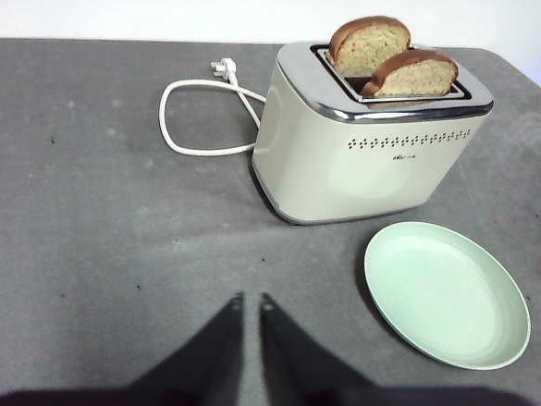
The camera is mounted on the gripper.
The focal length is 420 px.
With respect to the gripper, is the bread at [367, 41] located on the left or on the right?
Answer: Right
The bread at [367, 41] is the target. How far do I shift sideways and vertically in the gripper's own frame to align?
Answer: 5.1 in to the right, then 3.8 in up
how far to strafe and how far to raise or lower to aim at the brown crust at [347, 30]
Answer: 4.1 in to the right, then 4.2 in up
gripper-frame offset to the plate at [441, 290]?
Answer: 9.0 in to the right, then 7.3 in down, then 13.2 in forward
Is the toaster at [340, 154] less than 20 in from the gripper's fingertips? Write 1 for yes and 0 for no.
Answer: 1
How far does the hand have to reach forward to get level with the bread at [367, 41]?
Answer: 15.6 in
